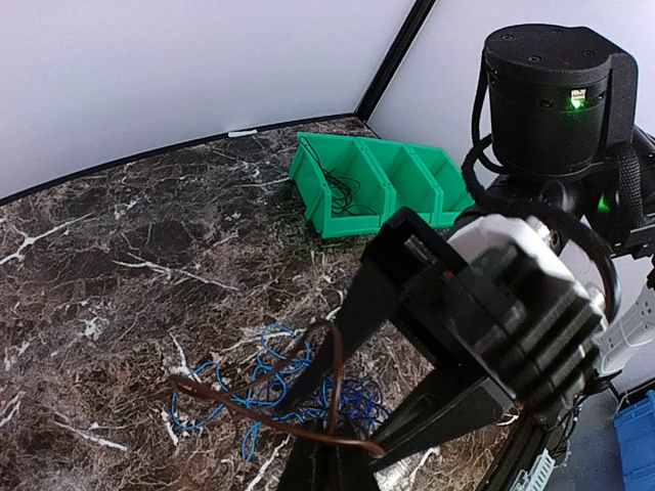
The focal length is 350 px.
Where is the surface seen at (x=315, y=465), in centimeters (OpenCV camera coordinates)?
(-0.1, 5.0, 6.9)

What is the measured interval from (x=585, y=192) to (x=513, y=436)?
0.46 m

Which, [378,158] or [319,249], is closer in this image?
[319,249]

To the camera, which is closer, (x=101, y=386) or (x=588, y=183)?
(x=588, y=183)

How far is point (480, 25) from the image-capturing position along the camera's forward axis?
59.5cm

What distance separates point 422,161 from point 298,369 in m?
0.52

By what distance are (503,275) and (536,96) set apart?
8.7 centimetres

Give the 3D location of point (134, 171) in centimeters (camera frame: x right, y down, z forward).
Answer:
(-28.8, -11.8, 48.9)

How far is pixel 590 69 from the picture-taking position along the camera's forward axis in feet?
0.30

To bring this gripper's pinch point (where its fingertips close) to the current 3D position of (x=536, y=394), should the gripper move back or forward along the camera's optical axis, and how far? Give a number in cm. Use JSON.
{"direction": "back", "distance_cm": 3.3}

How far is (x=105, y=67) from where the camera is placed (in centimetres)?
37.8

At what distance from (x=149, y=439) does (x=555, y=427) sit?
2.094ft

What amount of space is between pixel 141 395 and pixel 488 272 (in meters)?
0.37

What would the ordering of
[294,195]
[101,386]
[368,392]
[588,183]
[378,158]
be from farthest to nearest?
1. [378,158]
2. [294,195]
3. [368,392]
4. [101,386]
5. [588,183]

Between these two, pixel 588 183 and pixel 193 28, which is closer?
pixel 588 183

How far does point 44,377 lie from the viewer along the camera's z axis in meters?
0.28

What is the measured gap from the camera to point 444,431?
12.7cm

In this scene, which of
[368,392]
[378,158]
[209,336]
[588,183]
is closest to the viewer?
[588,183]

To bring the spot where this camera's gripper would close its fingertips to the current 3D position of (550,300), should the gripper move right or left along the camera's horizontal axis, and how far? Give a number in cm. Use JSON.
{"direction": "right", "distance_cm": 4.6}

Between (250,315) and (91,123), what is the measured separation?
0.37 m

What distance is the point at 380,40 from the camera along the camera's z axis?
2.307ft

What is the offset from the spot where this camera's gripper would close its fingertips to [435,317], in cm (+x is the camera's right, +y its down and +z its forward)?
(4.3, -2.6, 3.9)

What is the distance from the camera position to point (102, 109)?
0.43m

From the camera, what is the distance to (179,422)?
1.046ft

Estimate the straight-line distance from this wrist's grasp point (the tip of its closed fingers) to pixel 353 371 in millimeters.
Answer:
357

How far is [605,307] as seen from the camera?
0.07m

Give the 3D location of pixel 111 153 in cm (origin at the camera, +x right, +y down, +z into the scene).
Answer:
(-34.3, -15.4, 49.7)
